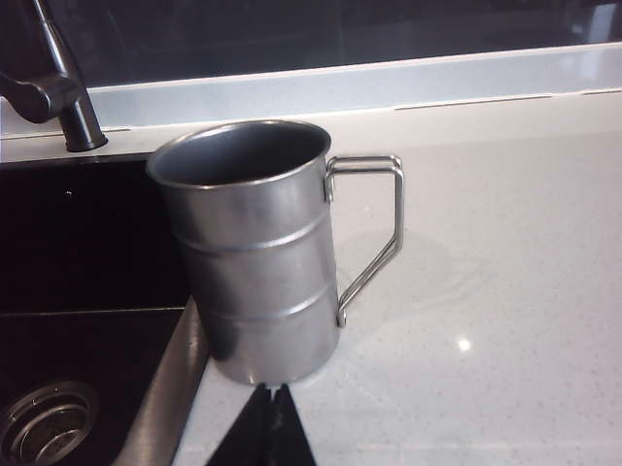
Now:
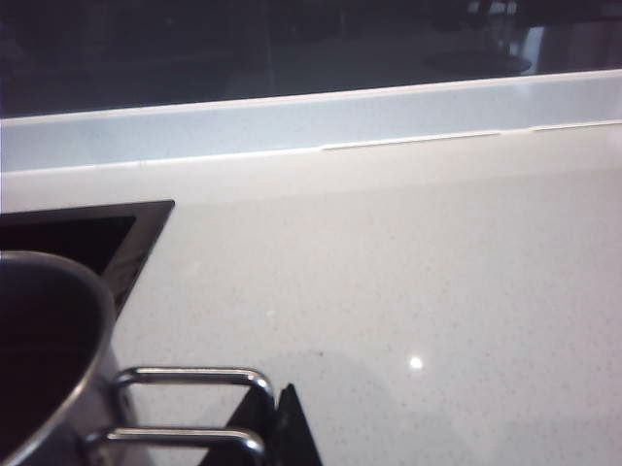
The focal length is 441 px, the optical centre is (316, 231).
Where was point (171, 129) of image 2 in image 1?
[271, 91]
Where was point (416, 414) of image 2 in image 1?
[475, 257]
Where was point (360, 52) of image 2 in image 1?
[430, 26]
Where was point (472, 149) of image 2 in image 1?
[526, 108]
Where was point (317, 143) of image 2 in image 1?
[390, 103]
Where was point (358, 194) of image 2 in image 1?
[427, 140]
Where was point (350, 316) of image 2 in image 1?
[426, 210]
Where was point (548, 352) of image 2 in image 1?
[574, 230]
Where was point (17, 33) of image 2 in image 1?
[156, 12]
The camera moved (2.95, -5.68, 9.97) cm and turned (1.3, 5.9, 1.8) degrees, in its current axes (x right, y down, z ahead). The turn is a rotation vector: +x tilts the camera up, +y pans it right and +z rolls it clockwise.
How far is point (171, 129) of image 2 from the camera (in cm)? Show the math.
Match in image 1: (271, 91)
Lens distortion: small
Without the rotation = (271, 91) rotated by (-1.3, -5.9, -1.8) degrees = (221, 102)
Parallax in x = 221 − 171 = 50 px
Pixels from centre = 221 − 316 = -95 px
Depth = (focal length × move right − pixels from centre × move ahead) ÷ parallax = (441 × 2.95 − (-95) × 9.97) ÷ 50 = (1300.95 − (-947.15)) ÷ 50 = 2248.1 ÷ 50 = 45.0 cm
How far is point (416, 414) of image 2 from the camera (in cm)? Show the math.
Match in image 1: (475, 257)
Lens distortion: small
Without the rotation = (475, 257) rotated by (-1.3, -5.9, -1.8) degrees = (426, 262)
Parallax in y = 262 − 414 = -152 px
Pixels from centre = 262 − 231 = 31 px
Depth = (focal length × move down − pixels from centre × move ahead) ÷ parallax = (441 × (-5.68) − 31 × 9.97) ÷ (-152) = (-2504.88 − 309.07) ÷ (-152) = -2813.95 ÷ (-152) = 18.5 cm
